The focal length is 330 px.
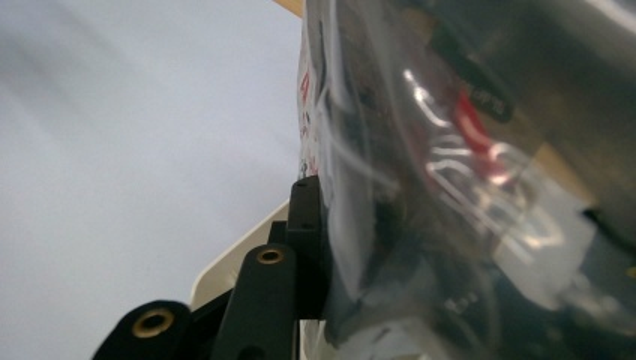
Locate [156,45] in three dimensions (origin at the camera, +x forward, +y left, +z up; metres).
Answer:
(0.441, 0.219, 0.183)

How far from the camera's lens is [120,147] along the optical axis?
0.355 meters

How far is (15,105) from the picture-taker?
1.227ft

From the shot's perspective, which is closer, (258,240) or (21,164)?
(258,240)

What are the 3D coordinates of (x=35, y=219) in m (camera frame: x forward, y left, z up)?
(0.307, 0.268, -0.038)

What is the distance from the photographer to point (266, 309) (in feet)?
0.187

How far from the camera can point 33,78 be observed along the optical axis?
39.7cm

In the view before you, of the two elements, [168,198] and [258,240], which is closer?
[258,240]

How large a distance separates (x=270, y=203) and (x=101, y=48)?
327 millimetres

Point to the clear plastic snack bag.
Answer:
(452, 186)

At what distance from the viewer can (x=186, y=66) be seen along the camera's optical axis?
0.423 meters

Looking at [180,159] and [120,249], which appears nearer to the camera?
[120,249]

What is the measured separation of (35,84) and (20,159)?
112 mm

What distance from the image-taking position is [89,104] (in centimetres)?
38.2

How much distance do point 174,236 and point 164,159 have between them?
0.091 meters

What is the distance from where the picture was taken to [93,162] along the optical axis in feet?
1.126

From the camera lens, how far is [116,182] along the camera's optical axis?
0.333 m

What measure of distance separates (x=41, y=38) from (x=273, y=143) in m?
0.357
